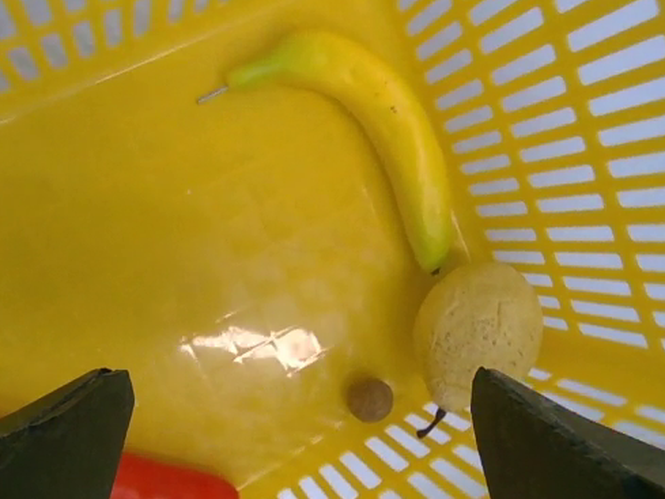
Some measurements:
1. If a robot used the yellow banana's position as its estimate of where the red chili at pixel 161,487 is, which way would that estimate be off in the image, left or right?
right
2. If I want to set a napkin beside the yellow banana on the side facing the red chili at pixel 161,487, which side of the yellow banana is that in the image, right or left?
left
